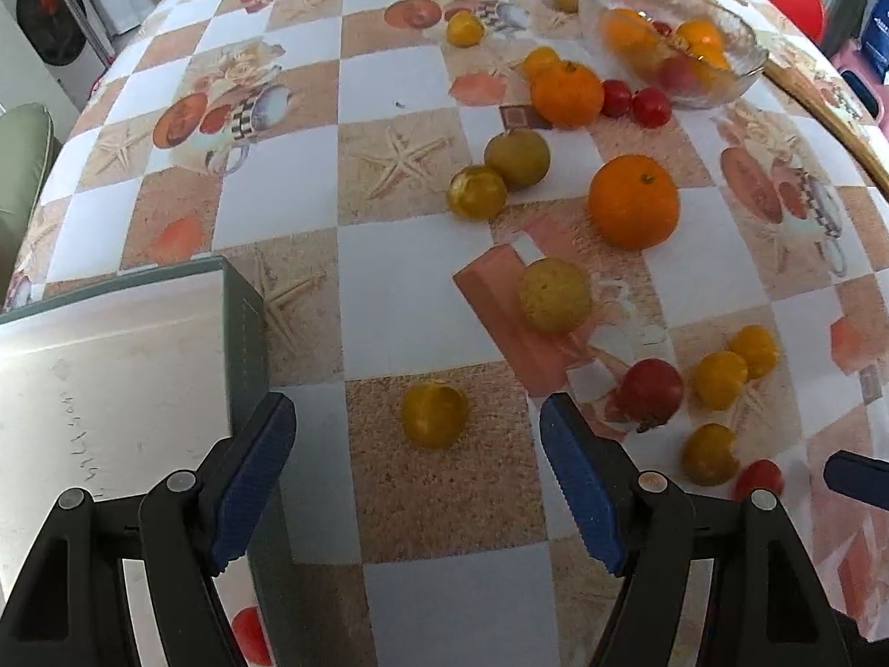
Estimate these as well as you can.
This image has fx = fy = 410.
Q1. How far should the jaws open to grab the small yellow fruit located at 434,413?
[A] 0.5 cm
[B] 1.1 cm
[C] 2.1 cm
A1. C

Q2. Looking at this photo, what's the depth of the white tray located at 79,402?
[A] 21.4 cm
[B] 33.1 cm
[C] 13.9 cm
A2. C

Q3. Distance of the small yellow fruit located at 434,413 from the lens?
[A] 12.1 cm
[B] 5.9 cm
[C] 2.8 cm
[D] 1.4 cm
A3. A

